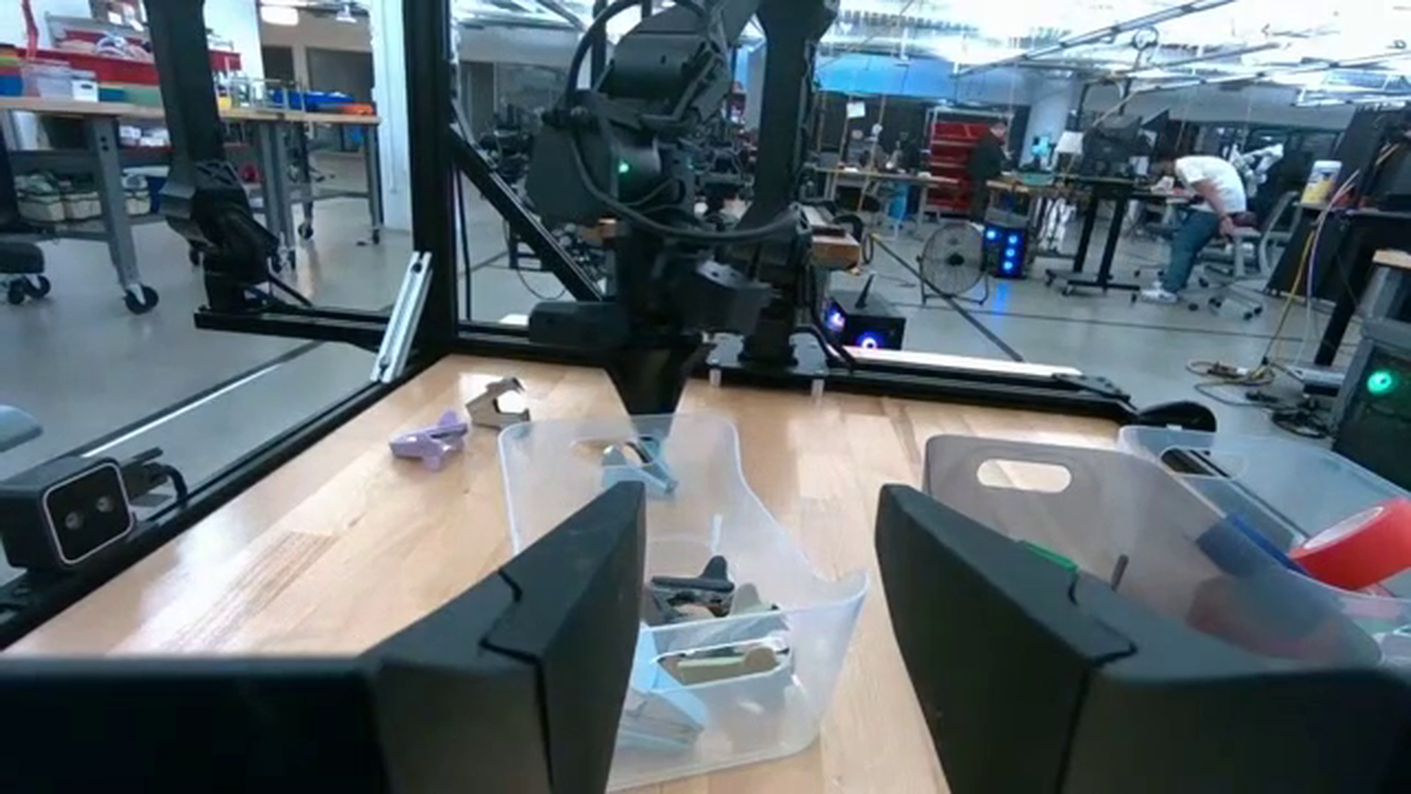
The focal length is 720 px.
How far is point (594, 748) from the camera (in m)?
0.08
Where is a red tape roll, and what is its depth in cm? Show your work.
Pixel: (1354, 554)
Edges: (1346, 519), (1375, 583)
Span in the image = sqrt((1375 - 1346)^2 + (583 - 519)^2) = 70 px
Actual span: about 4.0 cm
Distance from the camera = focal length * actual span / span in the image = 720 * 4.0 / 70 = 41.1 cm
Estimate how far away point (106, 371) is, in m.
2.71
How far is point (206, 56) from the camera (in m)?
0.72
